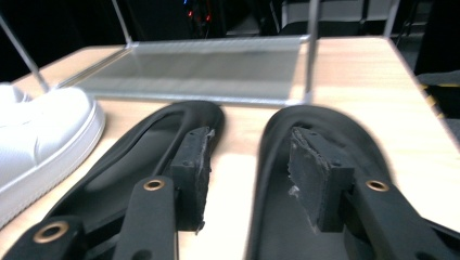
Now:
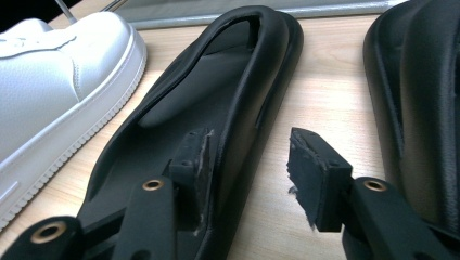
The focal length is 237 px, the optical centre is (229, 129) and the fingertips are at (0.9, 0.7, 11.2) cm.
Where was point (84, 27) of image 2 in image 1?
[52, 100]
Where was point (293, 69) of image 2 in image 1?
[213, 148]
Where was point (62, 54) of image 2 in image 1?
[28, 127]
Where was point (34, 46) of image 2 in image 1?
[5, 121]
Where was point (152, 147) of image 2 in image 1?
[93, 208]
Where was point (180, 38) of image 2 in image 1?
[136, 111]
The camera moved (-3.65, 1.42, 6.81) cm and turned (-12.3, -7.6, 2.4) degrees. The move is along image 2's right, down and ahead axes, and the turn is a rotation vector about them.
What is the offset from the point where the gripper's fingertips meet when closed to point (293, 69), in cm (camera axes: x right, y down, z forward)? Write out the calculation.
Match in image 1: (213, 148)
Lens distortion: small
Without the rotation = (213, 148) rotated by (12.3, 7.6, -2.4) degrees = (244, 97)
Parallax in x = 244 - 293 = -49 px
Pixels from centre = 244 - 229 = 15 px
Depth = (focal length * move right - pixels from centre * move ahead) / parallax = (237 * (-3.65) - 15 * 6.81) / (-49) = (-865.05 - 102.15) / (-49) = -967.2 / (-49) = 19.7 cm
Right of the camera = (x - centre x) * depth / focal length = (293 - 229) * 19.7 / 237 = 5.3 cm
Down from the camera = (y - centre y) * depth / focal length = (69 - 129) * 19.7 / 237 = -5.0 cm
Offset = (right, down, depth) - fingertips = (5.3, -5.0, 19.7) - (0.9, 0.7, 11.2) = (4.4, -5.7, 8.5) cm
Between the fingers? no
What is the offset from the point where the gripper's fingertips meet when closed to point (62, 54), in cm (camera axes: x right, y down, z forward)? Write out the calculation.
Match in image 1: (28, 127)
Lens distortion: small
Without the rotation = (28, 127) rotated by (12.3, 7.6, -2.4) degrees = (73, 85)
Parallax in y = 85 - 54 = 31 px
Pixels from centre = 85 - 129 = -44 px
Depth = (focal length * move down - pixels from centre * move ahead) / parallax = (237 * 1.42 - (-44) * 6.81) / 31 = (336.54 - (-299.64)) / 31 = 636.18 / 31 = 20.5 cm
Right of the camera ~ -14.7 cm
Down from the camera ~ -6.6 cm
Offset = (right, down, depth) - fingertips = (-14.7, -6.6, 20.5) - (0.9, 0.7, 11.2) = (-15.6, -7.3, 9.3) cm
Between the fingers? no
